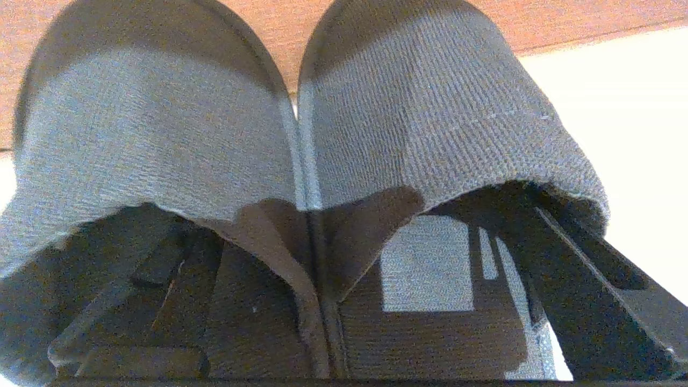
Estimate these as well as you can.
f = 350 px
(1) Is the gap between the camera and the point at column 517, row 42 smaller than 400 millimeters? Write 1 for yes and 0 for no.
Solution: 1
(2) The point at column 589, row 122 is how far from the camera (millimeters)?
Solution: 199 millimeters
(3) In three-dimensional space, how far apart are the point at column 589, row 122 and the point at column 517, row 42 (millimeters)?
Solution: 63 millimeters
